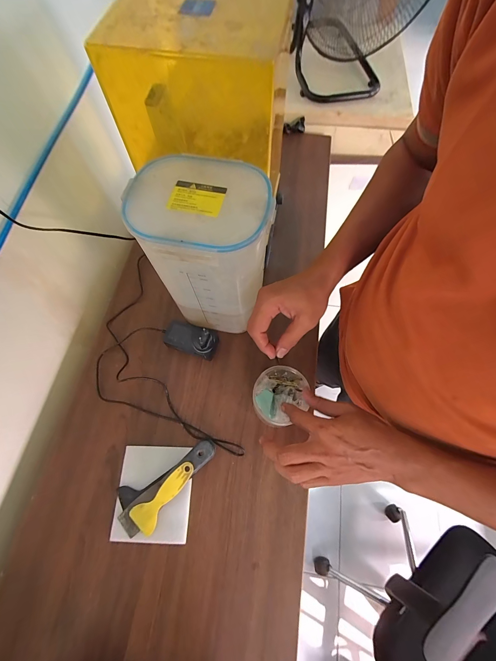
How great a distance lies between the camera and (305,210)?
0.693 meters

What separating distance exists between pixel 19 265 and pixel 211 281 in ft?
1.048

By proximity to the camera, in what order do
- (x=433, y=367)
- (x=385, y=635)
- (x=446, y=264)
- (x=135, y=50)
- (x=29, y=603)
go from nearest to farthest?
(x=446, y=264) → (x=433, y=367) → (x=135, y=50) → (x=29, y=603) → (x=385, y=635)

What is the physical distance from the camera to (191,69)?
0.960 ft

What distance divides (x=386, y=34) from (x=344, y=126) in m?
0.225

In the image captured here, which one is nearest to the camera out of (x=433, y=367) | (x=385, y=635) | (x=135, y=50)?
(x=433, y=367)

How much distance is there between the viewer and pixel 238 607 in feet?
1.288

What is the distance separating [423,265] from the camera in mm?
241

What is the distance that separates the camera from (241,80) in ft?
0.978

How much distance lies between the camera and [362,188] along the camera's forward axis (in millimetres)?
936

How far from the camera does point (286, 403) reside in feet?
1.377

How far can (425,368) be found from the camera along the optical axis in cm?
26.9

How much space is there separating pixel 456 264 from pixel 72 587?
634mm

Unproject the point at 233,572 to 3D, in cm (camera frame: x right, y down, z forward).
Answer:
(-2.2, 36.8, 41.1)

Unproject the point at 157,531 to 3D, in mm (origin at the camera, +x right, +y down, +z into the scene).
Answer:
(-142, 316, 424)

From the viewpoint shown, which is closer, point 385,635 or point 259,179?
point 259,179

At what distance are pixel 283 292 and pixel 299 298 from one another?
2.3cm

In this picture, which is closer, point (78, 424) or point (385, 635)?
point (78, 424)

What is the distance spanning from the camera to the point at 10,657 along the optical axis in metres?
0.372

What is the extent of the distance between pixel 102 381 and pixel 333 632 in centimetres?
128.3

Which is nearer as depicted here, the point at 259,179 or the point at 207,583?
the point at 259,179

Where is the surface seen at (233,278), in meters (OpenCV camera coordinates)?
(-0.020, -0.070, 0.365)

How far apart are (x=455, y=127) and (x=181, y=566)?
61.1 cm
